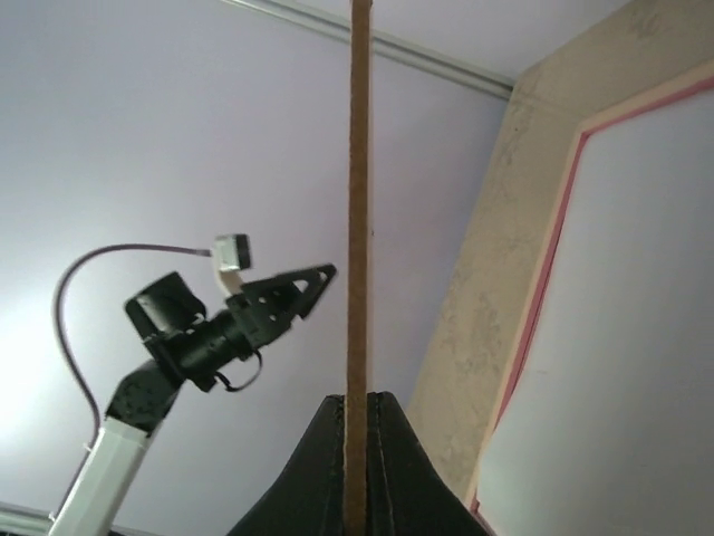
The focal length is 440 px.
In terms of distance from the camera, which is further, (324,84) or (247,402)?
(247,402)

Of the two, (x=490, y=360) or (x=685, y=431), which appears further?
(x=490, y=360)

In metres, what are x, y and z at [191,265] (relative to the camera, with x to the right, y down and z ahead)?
(-0.296, -0.001, 0.778)

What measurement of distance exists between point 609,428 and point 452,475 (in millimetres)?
277

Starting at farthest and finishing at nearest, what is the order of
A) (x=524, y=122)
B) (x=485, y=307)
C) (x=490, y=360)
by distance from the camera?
(x=524, y=122)
(x=485, y=307)
(x=490, y=360)

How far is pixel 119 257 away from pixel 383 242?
1.540 ft

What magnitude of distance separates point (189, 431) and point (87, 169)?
507 mm

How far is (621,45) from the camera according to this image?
0.455 meters

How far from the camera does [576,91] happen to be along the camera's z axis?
523mm

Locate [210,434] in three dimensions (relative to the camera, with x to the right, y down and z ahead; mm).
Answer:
(-279, 321, 825)

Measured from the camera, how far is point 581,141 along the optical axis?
465 mm

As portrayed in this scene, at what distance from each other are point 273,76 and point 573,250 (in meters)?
0.572

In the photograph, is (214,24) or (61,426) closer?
(214,24)

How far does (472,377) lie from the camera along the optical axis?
57.9cm

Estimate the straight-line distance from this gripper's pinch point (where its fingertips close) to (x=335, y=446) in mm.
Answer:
26

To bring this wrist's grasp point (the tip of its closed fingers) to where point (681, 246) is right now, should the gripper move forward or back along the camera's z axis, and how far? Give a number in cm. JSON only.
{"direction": "forward", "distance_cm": 21.4}

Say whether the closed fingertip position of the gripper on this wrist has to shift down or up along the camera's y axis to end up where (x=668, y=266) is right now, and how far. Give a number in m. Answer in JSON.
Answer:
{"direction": "up", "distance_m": 0.033}

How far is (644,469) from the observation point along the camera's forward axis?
0.288 meters

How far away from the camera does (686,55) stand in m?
0.358

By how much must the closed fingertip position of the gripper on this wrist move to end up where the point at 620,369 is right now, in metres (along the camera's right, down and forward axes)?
(0.202, 0.046, 0.237)

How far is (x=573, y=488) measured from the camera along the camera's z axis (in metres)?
0.345

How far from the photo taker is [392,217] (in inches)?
31.62

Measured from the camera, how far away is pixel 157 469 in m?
0.823

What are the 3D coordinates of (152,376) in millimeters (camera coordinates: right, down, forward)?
(-226, 123, 479)

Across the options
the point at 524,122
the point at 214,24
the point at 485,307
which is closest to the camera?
the point at 485,307

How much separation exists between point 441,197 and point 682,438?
1.923 ft

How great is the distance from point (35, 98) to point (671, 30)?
893 mm
